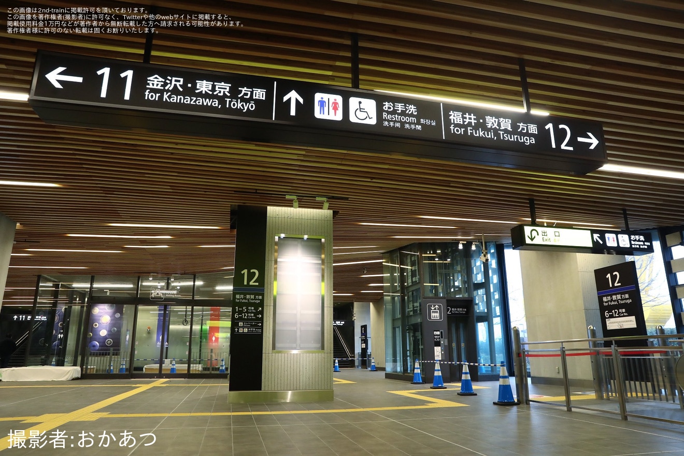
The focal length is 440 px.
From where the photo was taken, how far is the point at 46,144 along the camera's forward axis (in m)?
5.62

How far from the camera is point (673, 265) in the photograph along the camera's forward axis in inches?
404

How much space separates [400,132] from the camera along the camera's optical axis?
3443mm

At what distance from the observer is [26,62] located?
417 centimetres

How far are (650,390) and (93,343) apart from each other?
1636 cm

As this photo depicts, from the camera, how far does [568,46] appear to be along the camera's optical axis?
4.10 meters

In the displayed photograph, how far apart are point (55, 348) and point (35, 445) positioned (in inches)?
515

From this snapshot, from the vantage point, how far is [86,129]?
17.2ft

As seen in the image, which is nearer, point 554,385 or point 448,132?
point 448,132

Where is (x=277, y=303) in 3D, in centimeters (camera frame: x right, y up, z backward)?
(-128, -149, -865)

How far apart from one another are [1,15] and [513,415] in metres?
7.69

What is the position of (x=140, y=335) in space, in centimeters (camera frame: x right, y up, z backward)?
(-739, -395, -1603)

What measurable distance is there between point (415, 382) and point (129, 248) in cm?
873

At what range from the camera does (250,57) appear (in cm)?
433

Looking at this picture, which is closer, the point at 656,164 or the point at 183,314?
the point at 656,164

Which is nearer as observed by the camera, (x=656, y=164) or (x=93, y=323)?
(x=656, y=164)

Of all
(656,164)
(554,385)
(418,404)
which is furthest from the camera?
(554,385)

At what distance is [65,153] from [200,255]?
7459mm

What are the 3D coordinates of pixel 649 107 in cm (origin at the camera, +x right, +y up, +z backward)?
(359, 141, -510)

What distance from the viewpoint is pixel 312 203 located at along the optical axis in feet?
28.3

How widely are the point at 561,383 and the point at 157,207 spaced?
10.7 metres

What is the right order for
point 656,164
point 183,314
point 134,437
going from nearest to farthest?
point 134,437 → point 656,164 → point 183,314

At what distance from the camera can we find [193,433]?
523cm
